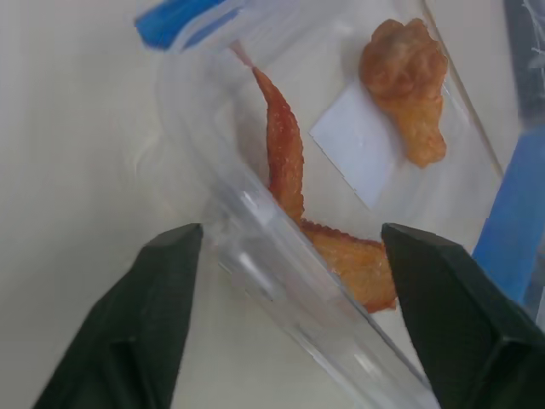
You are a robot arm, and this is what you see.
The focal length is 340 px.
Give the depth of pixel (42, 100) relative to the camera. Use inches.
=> That's 3.8 inches.
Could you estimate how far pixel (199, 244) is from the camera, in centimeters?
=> I'd estimate 9.3 centimeters.
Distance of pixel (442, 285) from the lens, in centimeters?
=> Close to 6.9 centimeters.
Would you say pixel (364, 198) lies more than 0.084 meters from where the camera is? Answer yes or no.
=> yes
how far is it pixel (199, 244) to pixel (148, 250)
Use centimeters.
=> Around 1.8 centimeters, point to point.
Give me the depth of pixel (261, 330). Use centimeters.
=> About 11.9 centimeters from the camera.
